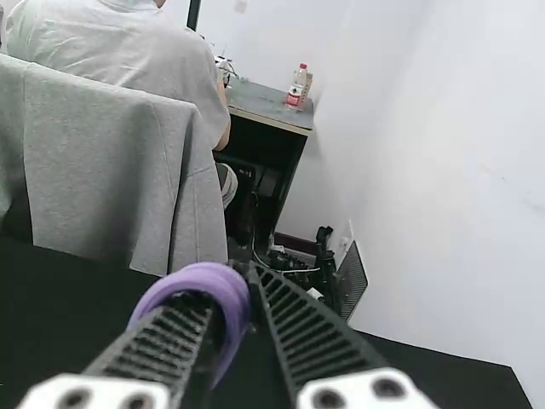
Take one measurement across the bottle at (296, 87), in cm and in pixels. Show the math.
Physical span: about 20.1 cm
Opposite edges: (291, 107), (304, 64)
Span in pixels = sqrt((304 - 291)^2 + (107 - 64)^2) = 45 px
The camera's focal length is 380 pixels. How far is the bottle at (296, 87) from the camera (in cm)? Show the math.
Depth = focal length * physical span / span in pixels = 380 * 20.1 / 45 = 169.7 cm
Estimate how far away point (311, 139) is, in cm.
183.8
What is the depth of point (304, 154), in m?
1.868
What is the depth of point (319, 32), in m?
1.803
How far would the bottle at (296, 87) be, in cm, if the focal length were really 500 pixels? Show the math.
Depth = focal length * physical span / span in pixels = 500 * 20.1 / 45 = 223.3 cm
